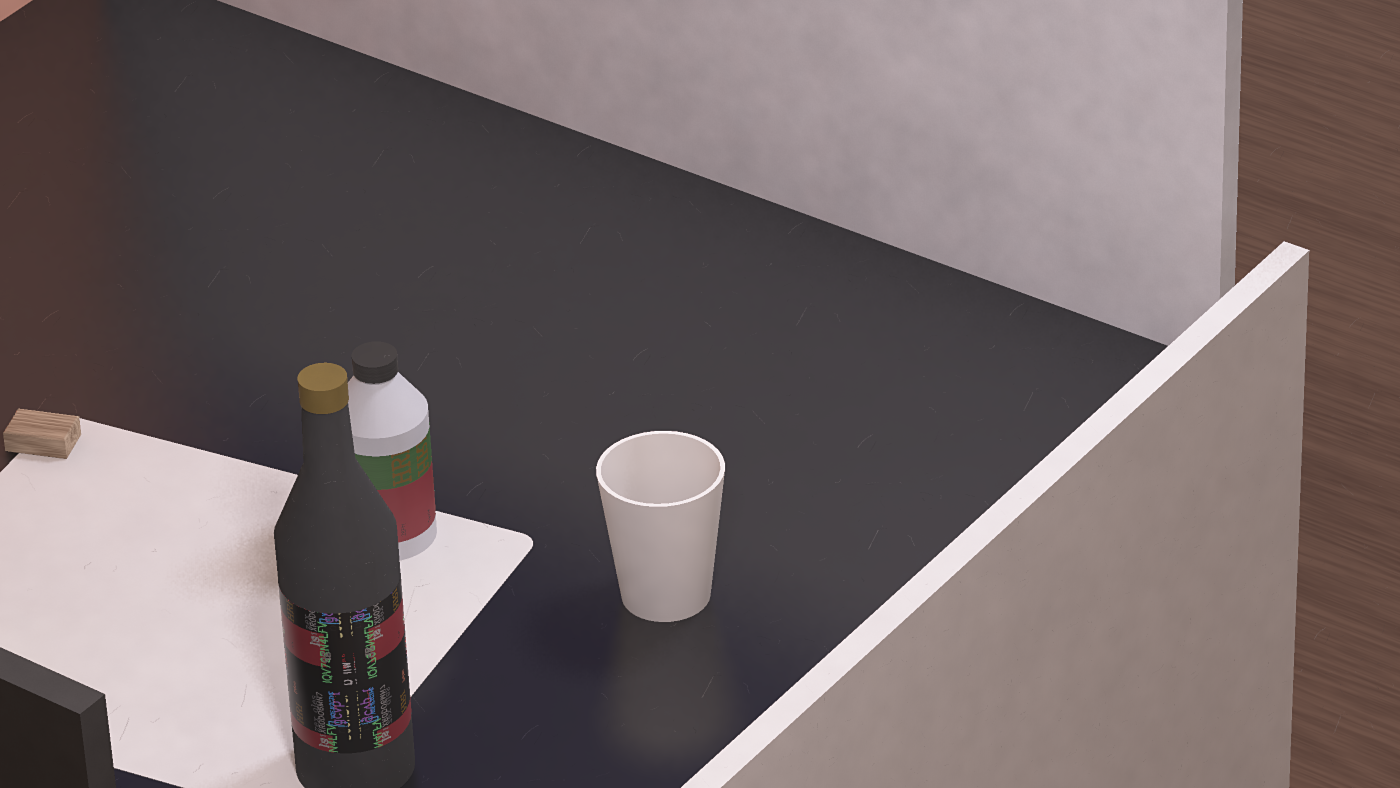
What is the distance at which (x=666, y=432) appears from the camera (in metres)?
3.680

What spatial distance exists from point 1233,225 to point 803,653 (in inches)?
18.08

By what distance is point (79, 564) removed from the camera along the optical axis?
375.3cm

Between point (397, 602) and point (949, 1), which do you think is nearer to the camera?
point (397, 602)

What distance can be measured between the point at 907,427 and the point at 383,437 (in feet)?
1.271

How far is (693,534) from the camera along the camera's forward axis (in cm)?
363.8

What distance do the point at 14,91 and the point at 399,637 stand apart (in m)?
0.905

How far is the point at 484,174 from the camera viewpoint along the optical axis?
413.1 cm

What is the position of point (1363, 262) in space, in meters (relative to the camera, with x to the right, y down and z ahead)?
(0.664, -0.132, 5.621)

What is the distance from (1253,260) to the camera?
5.630m

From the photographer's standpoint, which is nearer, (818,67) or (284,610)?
(284,610)

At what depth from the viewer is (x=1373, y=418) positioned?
5.402 meters

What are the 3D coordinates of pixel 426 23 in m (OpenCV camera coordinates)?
(-0.205, -0.278, 4.216)

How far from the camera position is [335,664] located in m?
3.475

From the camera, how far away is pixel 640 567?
365.4 cm

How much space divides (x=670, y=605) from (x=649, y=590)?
0.018 m

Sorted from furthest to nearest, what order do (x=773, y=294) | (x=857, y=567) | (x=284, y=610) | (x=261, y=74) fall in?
(x=261, y=74), (x=773, y=294), (x=857, y=567), (x=284, y=610)
